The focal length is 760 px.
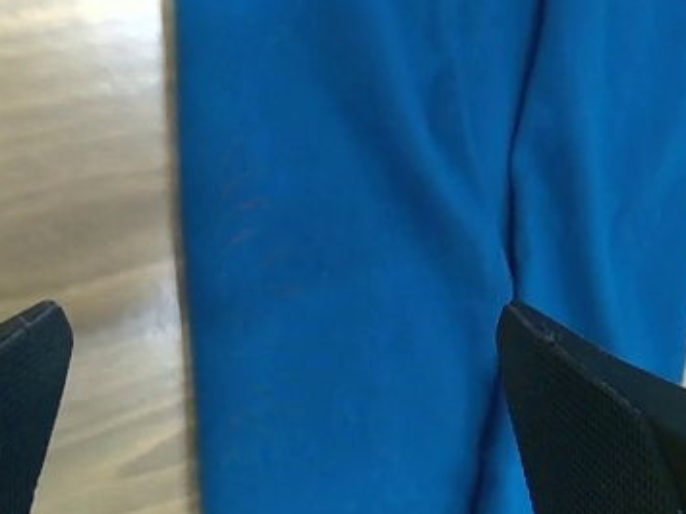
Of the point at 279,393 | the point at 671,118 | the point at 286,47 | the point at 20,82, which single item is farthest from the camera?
the point at 671,118

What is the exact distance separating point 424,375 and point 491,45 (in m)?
0.106

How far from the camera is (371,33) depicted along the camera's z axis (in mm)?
211

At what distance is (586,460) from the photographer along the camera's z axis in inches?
4.15

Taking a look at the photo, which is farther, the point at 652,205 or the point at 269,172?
the point at 652,205

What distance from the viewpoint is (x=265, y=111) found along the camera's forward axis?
0.201 m

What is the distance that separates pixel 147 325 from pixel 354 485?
0.289 ft

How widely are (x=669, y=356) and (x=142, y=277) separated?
0.709ft

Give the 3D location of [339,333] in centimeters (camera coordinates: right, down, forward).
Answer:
(-0.1, 2.3, 22.8)

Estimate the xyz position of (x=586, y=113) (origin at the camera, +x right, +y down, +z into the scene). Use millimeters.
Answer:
(82, -49, 256)

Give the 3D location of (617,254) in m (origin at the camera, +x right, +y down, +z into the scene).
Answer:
(0.101, -0.001, 0.283)

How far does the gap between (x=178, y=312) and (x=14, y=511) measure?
0.086 meters

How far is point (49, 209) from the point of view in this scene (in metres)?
0.181

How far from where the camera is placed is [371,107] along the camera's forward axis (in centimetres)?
21.6

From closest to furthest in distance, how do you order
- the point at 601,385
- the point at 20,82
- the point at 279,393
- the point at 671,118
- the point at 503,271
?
the point at 601,385
the point at 20,82
the point at 279,393
the point at 503,271
the point at 671,118

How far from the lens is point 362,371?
235 millimetres

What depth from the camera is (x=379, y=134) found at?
219 mm

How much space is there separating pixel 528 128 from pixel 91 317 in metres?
0.147

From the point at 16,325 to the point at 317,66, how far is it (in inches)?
4.40

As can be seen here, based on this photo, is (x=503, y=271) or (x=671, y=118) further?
(x=671, y=118)

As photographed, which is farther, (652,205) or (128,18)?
(652,205)

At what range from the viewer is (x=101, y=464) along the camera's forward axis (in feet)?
0.660

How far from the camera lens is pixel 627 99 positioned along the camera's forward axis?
26.8cm
